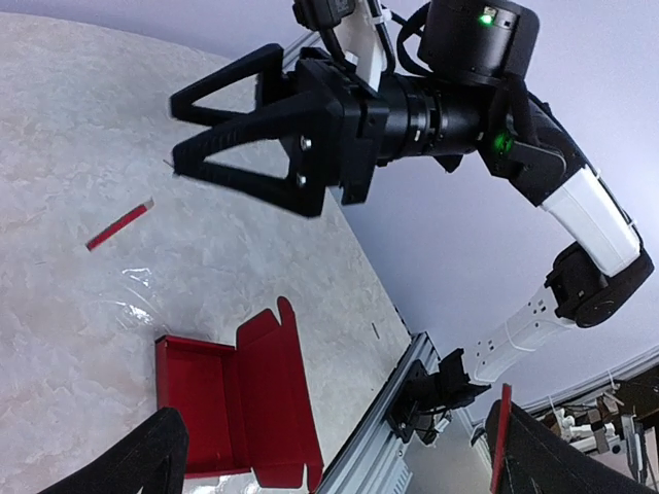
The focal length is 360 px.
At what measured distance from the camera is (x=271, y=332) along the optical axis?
0.310 meters

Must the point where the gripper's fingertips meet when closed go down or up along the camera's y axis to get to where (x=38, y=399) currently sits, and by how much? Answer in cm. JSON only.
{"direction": "down", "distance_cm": 6.4}

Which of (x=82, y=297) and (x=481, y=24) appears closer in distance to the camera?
(x=481, y=24)

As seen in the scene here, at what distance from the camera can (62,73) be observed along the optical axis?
326mm

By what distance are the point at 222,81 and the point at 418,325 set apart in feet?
2.408

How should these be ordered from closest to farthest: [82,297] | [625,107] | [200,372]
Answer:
[82,297]
[200,372]
[625,107]

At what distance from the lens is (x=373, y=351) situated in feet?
1.975

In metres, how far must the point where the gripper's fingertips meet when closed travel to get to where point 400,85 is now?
0.178

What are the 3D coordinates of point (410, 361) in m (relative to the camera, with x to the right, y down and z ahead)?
(0.157, 0.225, 0.684)

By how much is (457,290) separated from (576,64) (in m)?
0.543

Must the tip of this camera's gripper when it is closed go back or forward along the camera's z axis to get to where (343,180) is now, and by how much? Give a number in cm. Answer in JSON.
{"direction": "forward", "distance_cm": 8.4}

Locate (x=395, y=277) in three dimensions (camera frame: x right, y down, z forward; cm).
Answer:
(14.7, 6.7, 81.3)

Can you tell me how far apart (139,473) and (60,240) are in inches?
11.47

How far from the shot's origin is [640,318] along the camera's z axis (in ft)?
1.894

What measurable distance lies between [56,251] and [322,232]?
0.457 m

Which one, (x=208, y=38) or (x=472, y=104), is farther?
(x=208, y=38)

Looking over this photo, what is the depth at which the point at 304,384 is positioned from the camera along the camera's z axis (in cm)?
27.3

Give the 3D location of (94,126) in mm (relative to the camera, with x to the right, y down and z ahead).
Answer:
(-276, -142, 346)

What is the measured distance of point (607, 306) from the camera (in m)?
0.325

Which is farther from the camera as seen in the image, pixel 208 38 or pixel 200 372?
pixel 208 38

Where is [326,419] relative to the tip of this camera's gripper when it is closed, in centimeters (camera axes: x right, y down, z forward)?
(-0.6, 17.3, 34.4)

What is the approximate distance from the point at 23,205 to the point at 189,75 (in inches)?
15.45

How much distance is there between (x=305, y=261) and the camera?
56.7 centimetres

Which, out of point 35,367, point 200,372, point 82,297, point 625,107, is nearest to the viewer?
point 35,367

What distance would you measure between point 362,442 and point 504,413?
1.467 feet

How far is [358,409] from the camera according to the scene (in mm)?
498

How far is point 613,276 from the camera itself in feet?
1.020
